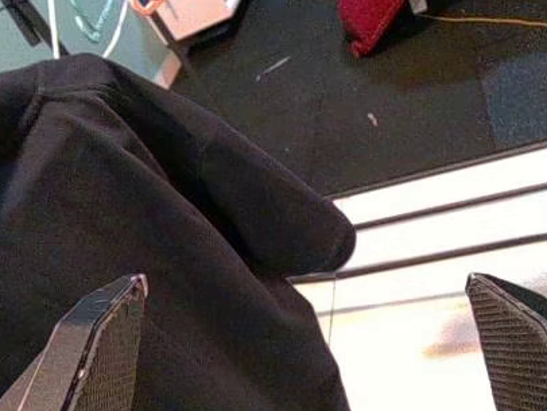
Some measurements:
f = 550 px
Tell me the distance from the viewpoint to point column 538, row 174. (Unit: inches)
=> Roughly 43.0 inches.
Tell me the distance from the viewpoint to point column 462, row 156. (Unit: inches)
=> Roughly 47.9 inches.
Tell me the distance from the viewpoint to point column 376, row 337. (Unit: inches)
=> Roughly 38.8 inches.
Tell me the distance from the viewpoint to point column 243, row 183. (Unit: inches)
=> Roughly 17.1 inches.
